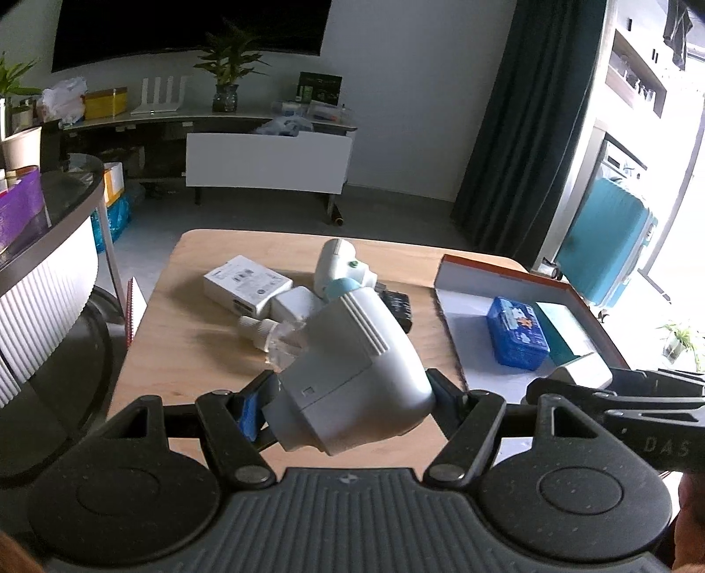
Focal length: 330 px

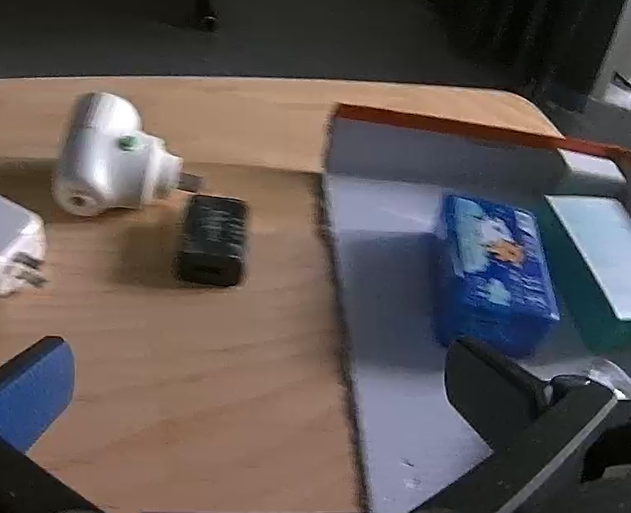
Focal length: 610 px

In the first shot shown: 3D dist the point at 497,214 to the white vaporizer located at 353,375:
137 centimeters
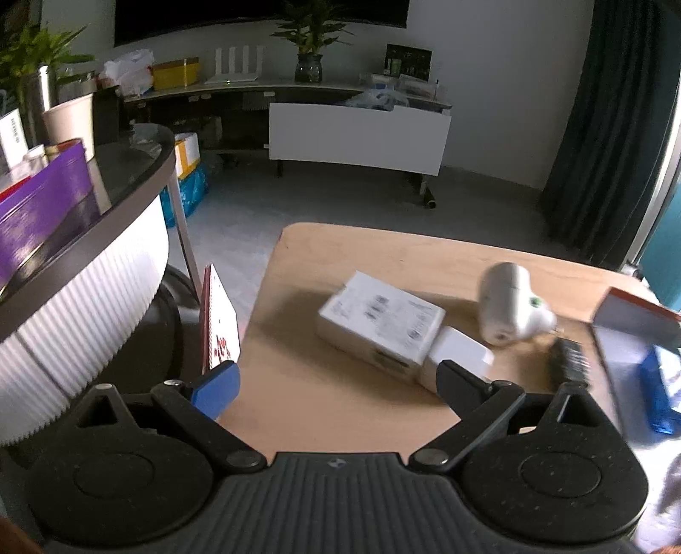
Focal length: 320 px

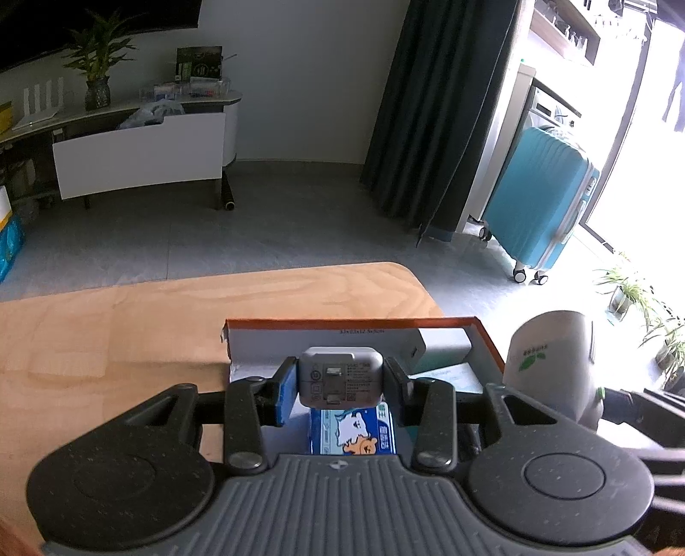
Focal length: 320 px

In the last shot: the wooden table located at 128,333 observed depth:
24 centimeters
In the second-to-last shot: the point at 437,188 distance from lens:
130 centimeters
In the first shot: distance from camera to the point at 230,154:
96 centimeters
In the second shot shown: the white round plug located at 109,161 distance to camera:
30 centimeters
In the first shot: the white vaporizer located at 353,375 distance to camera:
11 centimeters
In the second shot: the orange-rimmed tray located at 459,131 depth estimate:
37 centimeters
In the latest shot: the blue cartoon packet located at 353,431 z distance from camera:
19 centimeters
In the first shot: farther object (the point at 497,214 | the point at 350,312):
the point at 497,214
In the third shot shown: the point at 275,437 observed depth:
18 centimeters
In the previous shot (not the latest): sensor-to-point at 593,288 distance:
32 centimeters
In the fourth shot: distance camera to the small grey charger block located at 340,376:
12 centimeters
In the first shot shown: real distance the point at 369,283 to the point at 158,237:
100 centimeters
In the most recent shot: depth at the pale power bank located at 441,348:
25 centimeters
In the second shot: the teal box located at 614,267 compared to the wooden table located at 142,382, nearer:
the wooden table
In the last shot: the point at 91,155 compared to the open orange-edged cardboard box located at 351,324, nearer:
the open orange-edged cardboard box located at 351,324
